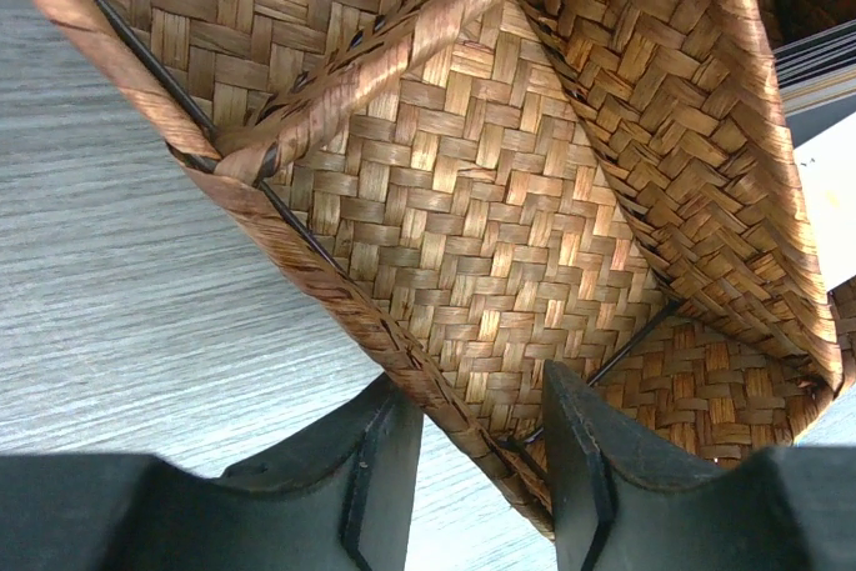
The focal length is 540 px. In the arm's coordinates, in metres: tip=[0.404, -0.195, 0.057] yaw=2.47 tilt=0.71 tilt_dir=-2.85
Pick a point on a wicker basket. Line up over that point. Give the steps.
Wicker basket: at (499, 168)
Going straight down, the gripper lands at: (431, 326)
Error right in the picture ≈ 0.022 m
Error up in the picture ≈ 0.051 m
Picture right, in the arm's axes = (cos(yaw), sin(yaw)) = (cos(2.47), sin(2.47)) = (-0.783, 0.622)
Picture up, in the arm's axes = (-sin(yaw), cos(yaw)) = (-0.622, -0.783)
Move = error right · picture right + error up · picture up = 0.022 · (-0.783, 0.622) + 0.051 · (-0.622, -0.783) = (-0.049, -0.026) m
Target = tip + move = (0.404, -0.195) + (-0.049, -0.026) = (0.355, -0.221) m
Length of the move = √((-0.049)² + (-0.026)²) = 0.055 m
Lined up already (within 0.02 m)? 0.055 ≥ 0.02, so no
